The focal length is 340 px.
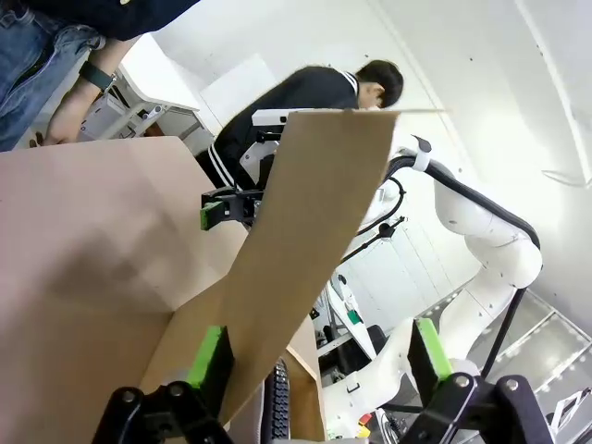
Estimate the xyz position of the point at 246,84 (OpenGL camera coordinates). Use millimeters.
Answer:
(-307, 878, -1933)

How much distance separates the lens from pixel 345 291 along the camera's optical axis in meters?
2.533

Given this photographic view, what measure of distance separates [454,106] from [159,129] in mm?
2613

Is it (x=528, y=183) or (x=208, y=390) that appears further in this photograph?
(x=528, y=183)

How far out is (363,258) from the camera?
3.553 metres

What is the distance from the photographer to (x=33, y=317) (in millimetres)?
181

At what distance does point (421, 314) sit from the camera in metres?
3.778

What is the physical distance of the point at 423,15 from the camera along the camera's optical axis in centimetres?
221.6

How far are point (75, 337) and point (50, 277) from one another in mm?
52

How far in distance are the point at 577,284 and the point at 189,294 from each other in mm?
3277

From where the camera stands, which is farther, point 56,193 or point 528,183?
point 528,183

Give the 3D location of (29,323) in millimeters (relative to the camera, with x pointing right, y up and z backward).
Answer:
(-187, -68, -175)

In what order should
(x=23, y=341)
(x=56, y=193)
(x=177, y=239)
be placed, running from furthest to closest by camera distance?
(x=177, y=239)
(x=56, y=193)
(x=23, y=341)

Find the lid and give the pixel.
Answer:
(314, 232)

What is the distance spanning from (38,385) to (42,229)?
0.454 ft

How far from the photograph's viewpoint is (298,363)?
38.1cm

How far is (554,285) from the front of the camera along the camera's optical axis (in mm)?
2652

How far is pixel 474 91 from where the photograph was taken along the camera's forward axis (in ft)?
7.628
